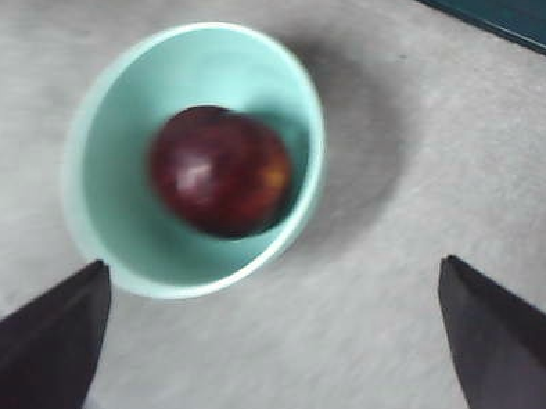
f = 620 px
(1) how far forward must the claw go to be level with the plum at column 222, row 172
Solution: Approximately 13.1 cm.
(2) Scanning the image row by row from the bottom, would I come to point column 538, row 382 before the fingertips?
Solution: Yes.
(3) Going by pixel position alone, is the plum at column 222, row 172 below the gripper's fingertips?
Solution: No.
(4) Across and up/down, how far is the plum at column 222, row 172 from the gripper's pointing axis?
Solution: 2.2 cm left / 3.9 cm down.
